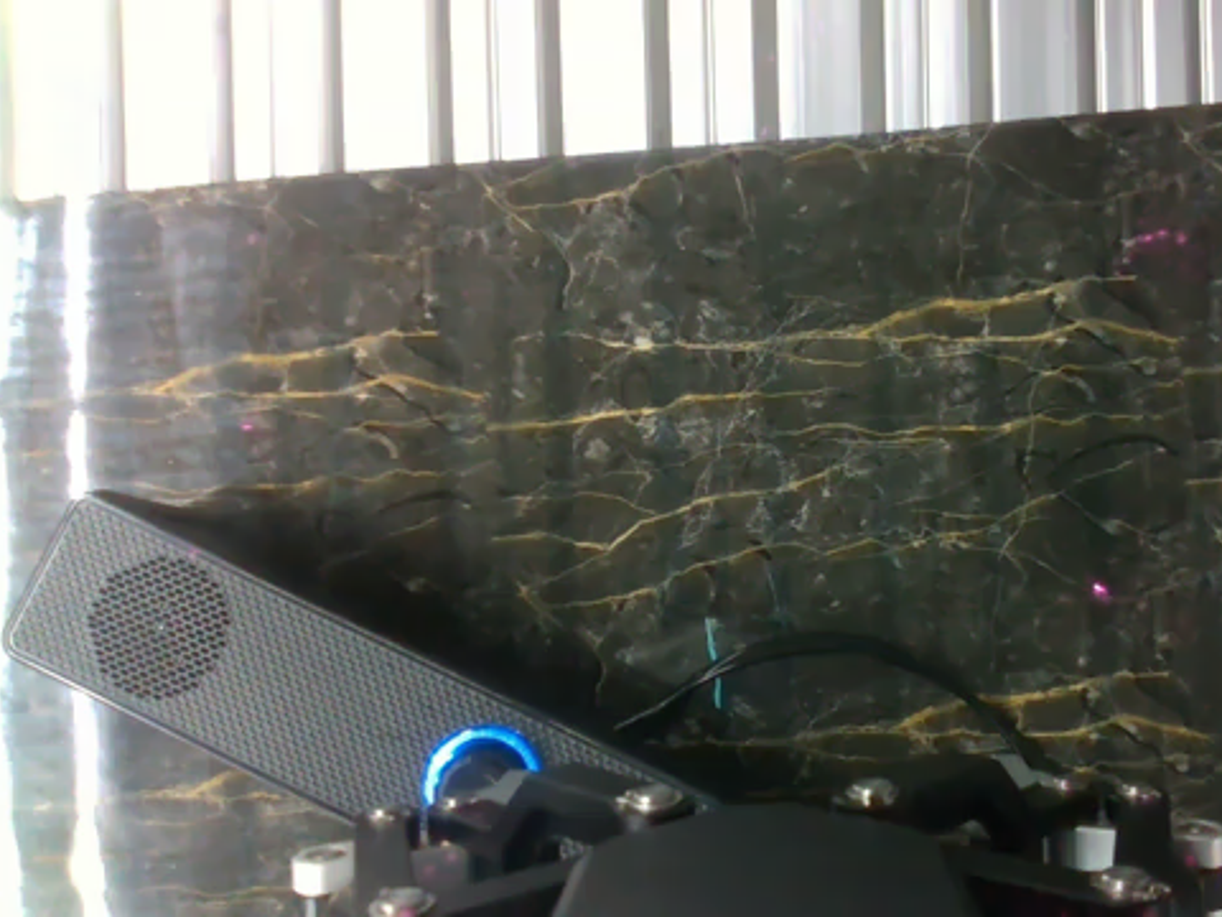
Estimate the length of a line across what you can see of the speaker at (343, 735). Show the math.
Actual span ≈ 5.3 cm
Edge pixels: (311, 800), (388, 645)
Apparent span = √((388 − 311)² + (800 − 645)²) = 173 px
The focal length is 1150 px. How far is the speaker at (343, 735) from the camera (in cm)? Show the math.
Depth = focal length × actual span / apparent span = 1150 × 5.3 / 173 = 35.2 cm
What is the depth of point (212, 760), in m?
0.421
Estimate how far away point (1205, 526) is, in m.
0.429
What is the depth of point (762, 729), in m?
0.424
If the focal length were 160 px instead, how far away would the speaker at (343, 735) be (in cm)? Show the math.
Depth = focal length × actual span / apparent span = 160 × 5.3 / 173 = 4.9 cm
